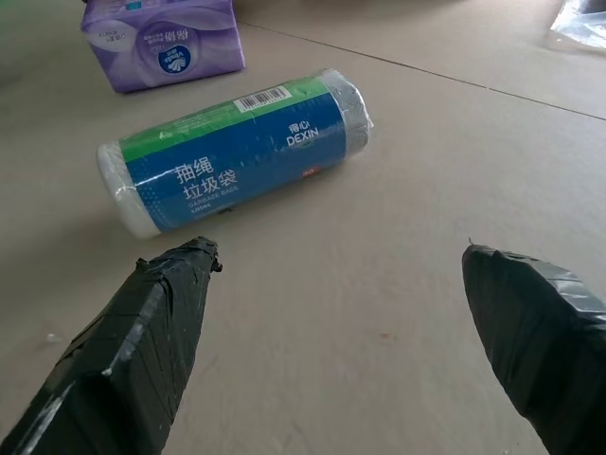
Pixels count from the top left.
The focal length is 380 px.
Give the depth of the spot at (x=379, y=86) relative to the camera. 29.9 cm
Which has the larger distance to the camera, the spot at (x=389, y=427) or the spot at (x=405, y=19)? The spot at (x=405, y=19)
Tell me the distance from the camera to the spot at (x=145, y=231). 19.8 cm
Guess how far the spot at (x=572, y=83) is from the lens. 27.8 cm
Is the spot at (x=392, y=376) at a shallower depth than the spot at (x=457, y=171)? Yes
